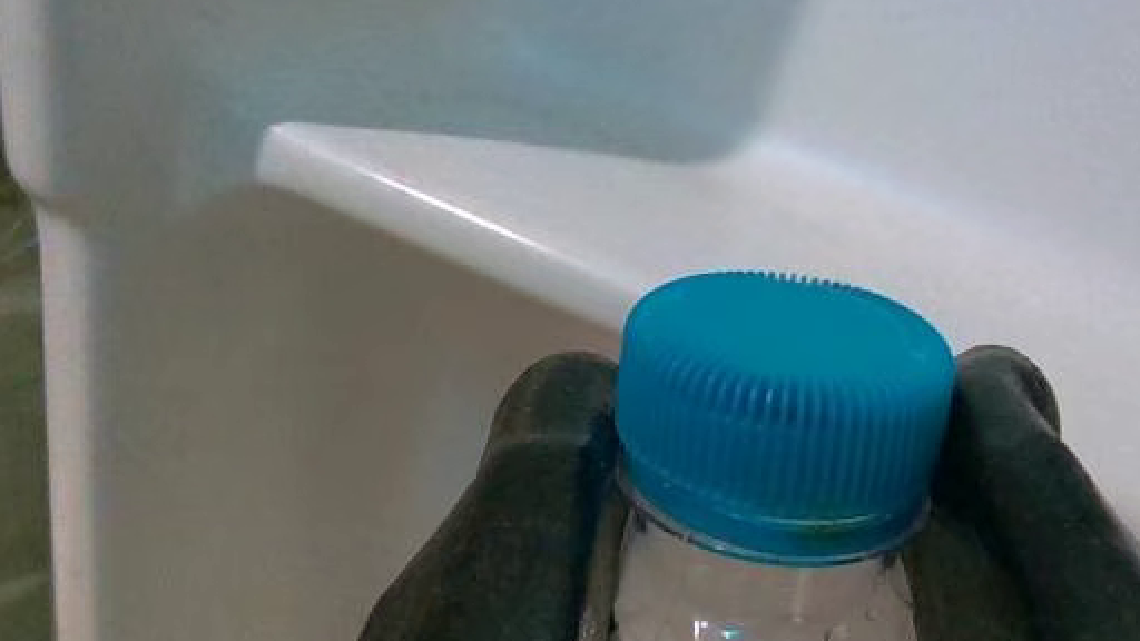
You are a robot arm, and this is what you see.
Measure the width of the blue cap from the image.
about 2.8 cm
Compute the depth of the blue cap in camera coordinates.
about 6.9 cm
